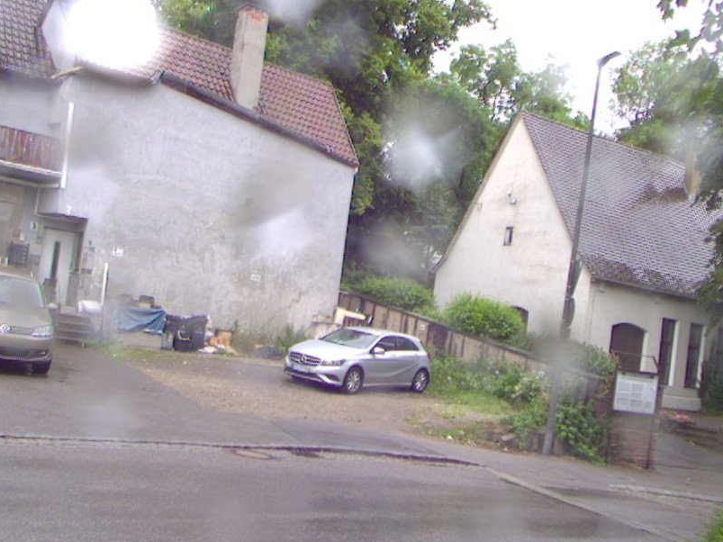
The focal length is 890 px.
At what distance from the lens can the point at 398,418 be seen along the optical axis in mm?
17927

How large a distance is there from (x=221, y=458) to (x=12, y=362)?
5794 mm

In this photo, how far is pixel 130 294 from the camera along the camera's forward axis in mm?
25378

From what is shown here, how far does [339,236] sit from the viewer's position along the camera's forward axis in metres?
28.8

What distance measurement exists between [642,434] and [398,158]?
3444 cm

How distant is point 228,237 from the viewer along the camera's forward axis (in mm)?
26887

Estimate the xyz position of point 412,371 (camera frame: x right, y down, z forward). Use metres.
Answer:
(1.26, 2.37, 21.64)

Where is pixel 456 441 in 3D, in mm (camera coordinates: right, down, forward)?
(1864, 3220, 17287)

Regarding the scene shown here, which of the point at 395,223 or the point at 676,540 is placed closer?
the point at 676,540

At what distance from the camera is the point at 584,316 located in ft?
100.0

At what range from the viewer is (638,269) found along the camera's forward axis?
3239 cm

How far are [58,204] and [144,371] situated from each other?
7.89 meters

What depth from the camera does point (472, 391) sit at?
21.6 meters

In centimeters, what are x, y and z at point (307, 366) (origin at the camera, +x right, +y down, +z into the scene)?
(-120, 207, 1973)

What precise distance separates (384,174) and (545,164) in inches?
787

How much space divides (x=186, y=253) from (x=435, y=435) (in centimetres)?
1162

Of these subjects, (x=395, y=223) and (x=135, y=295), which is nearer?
(x=135, y=295)

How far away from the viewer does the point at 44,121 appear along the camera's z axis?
82.6 feet

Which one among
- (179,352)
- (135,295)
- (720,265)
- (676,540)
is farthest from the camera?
(720,265)

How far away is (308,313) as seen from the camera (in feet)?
92.7

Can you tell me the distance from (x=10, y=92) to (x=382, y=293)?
13.5m

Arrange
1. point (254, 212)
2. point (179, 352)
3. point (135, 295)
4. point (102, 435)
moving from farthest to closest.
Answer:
point (254, 212)
point (135, 295)
point (179, 352)
point (102, 435)

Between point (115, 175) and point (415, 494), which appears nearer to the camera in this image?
point (415, 494)
